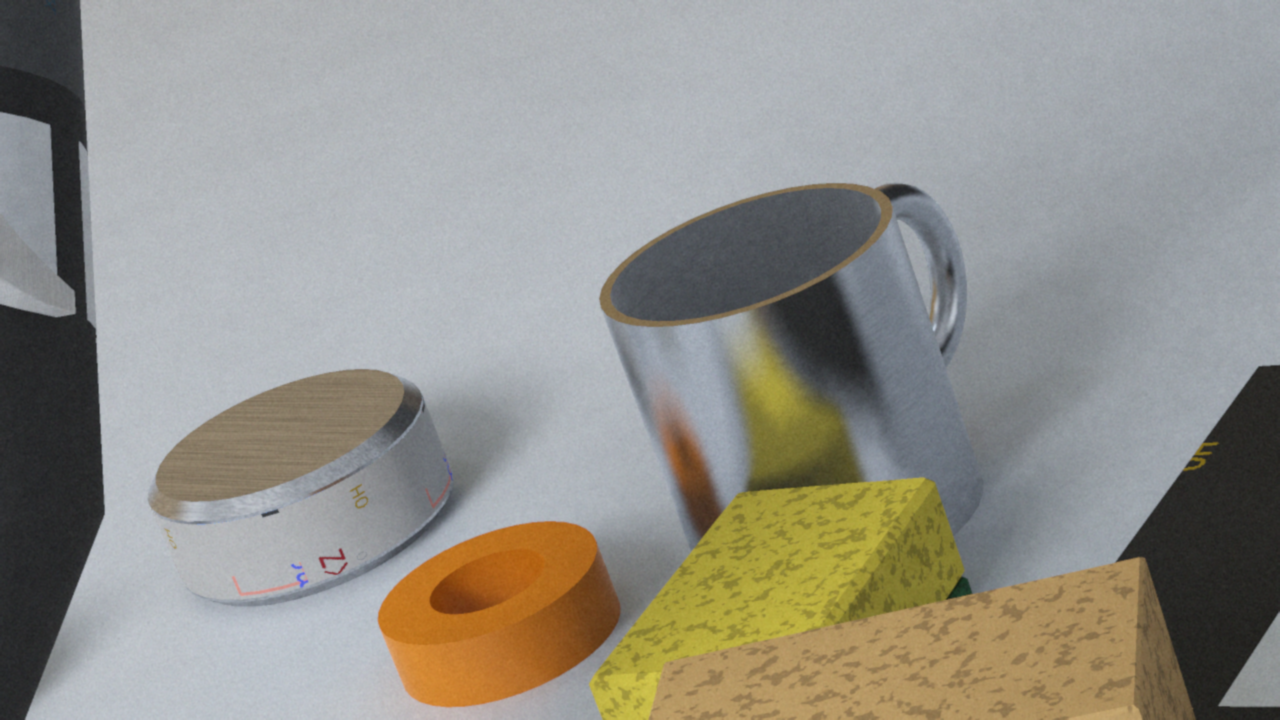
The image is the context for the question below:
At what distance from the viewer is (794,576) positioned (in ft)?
2.624

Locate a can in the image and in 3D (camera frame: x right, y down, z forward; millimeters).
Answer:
(301, 488), at (-95, 36, 955)

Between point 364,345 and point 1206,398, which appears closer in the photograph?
point 1206,398

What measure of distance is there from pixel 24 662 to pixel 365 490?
0.313 m

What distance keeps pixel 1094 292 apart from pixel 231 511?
253mm

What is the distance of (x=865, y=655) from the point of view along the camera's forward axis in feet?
2.107

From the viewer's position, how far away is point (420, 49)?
143.9cm

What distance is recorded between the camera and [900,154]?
1.133 metres

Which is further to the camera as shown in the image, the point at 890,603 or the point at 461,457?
the point at 461,457

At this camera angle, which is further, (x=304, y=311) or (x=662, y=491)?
(x=304, y=311)

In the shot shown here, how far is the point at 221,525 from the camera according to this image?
960 millimetres

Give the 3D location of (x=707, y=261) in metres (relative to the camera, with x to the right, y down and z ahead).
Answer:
(0.018, -0.026, 0.905)

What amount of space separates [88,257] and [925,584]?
0.237 m

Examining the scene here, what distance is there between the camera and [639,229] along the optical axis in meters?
1.152

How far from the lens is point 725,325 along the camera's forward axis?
83.4 cm

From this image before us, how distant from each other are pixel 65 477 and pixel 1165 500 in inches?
9.96

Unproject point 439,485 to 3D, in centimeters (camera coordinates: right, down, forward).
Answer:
(-5.8, 3.6, 98.5)

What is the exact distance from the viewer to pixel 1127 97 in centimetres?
111.1
